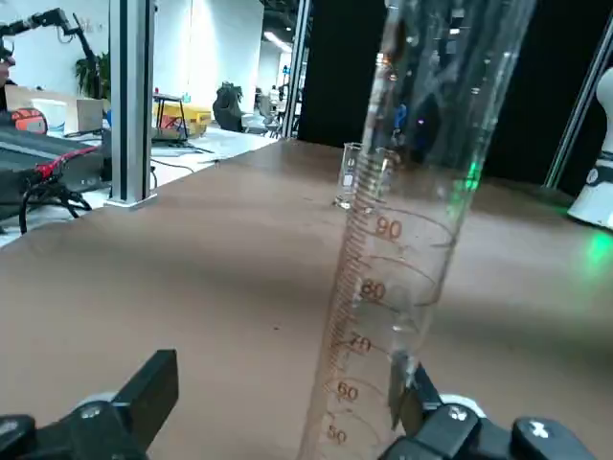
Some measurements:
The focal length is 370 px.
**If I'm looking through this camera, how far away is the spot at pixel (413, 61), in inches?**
3 in.

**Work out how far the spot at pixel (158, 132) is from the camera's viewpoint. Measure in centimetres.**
102 cm.

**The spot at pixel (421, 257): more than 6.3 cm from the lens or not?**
Yes.

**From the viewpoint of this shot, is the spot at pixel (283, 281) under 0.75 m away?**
Yes.

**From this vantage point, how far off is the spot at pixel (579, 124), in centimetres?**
146 cm.

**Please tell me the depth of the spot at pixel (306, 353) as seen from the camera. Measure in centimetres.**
30 cm.

